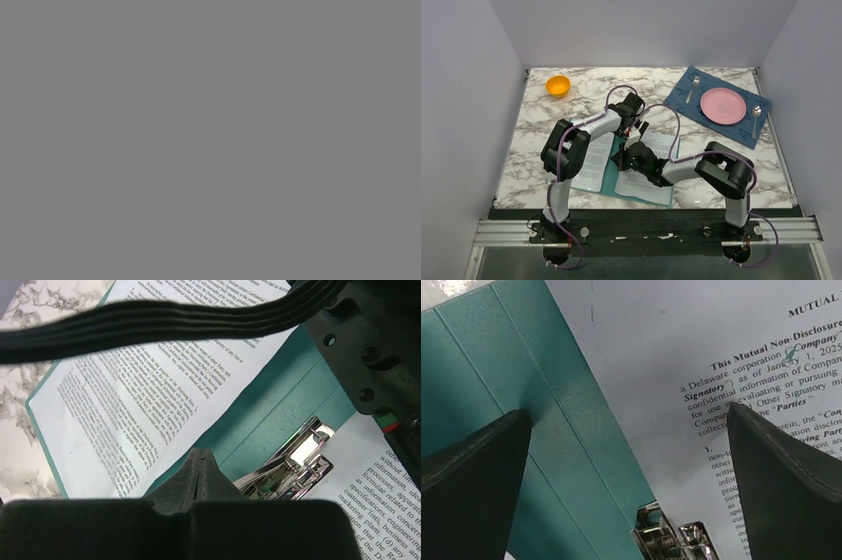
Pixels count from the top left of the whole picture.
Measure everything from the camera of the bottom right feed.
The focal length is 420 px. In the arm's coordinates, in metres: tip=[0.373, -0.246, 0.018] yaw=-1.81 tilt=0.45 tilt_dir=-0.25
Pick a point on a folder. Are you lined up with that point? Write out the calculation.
Folder: pixel (496, 366)
Where the gripper would land: (629, 412)
Error right in the picture ≈ -0.045 m
Error up in the picture ≈ 0.018 m
Picture right, in the arm's axes = (cos(yaw), sin(yaw)) = (cos(-1.81), sin(-1.81)) = (-0.237, -0.972)
Picture up, in the arm's axes = (-sin(yaw), cos(yaw)) = (0.972, -0.237)
Move = error right × picture right + error up × picture up = -0.045 × (-0.237, -0.972) + 0.018 × (0.972, -0.237) = (0.028, 0.039) m
New position = tip + move = (0.373, -0.246) + (0.028, 0.039) = (0.401, -0.207) m
Distance to move = √(0.028² + 0.039²) = 0.048 m
Lined up (within 0.02 m)? 0.048 ≥ 0.02, so no
